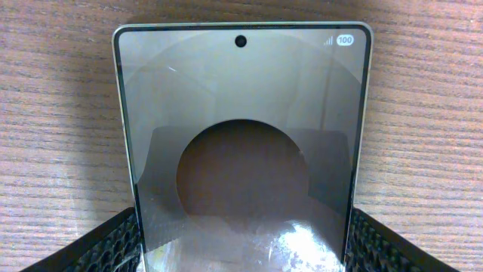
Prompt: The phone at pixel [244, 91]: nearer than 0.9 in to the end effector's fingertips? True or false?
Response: false

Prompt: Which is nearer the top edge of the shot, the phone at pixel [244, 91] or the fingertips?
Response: the phone at pixel [244, 91]

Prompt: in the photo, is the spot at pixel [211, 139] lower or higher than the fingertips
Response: higher

